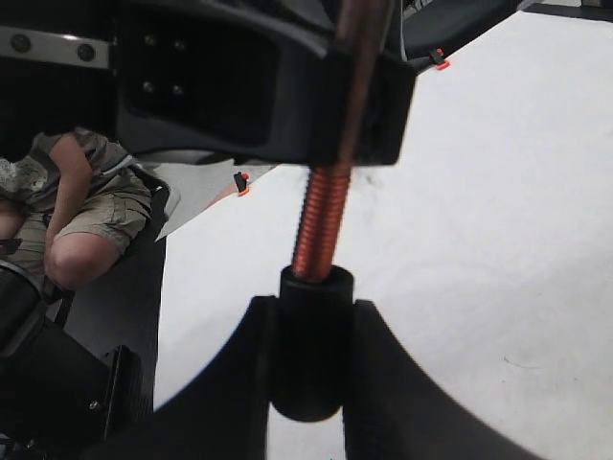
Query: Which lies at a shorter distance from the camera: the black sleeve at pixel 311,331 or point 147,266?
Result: the black sleeve at pixel 311,331
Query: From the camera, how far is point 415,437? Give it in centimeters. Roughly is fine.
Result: 7 centimeters
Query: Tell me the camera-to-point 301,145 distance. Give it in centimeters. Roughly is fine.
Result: 9 centimeters
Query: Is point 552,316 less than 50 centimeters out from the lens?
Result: yes
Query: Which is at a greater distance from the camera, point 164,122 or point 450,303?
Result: point 450,303
